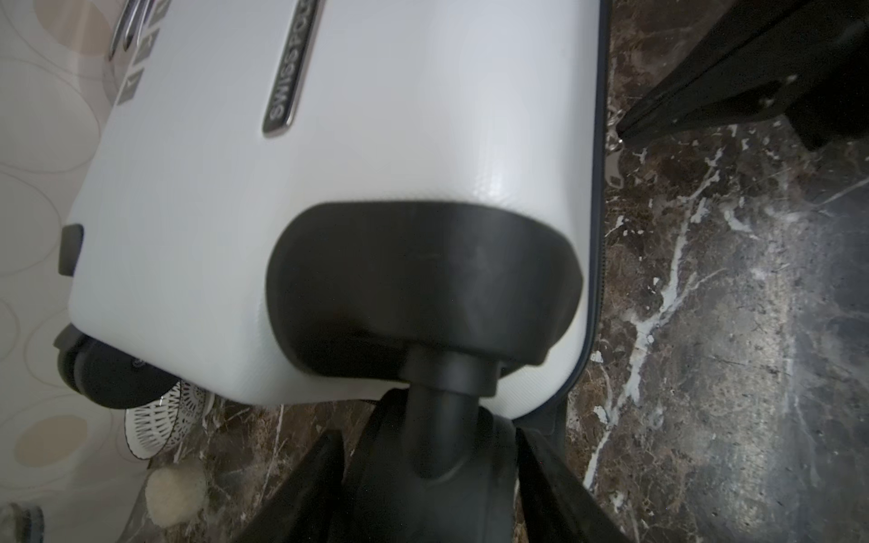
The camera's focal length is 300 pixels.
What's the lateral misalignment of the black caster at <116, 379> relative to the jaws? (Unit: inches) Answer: left: 7.7
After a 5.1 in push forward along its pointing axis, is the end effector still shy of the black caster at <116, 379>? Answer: No
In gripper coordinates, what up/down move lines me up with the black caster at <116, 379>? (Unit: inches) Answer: down: 2.1
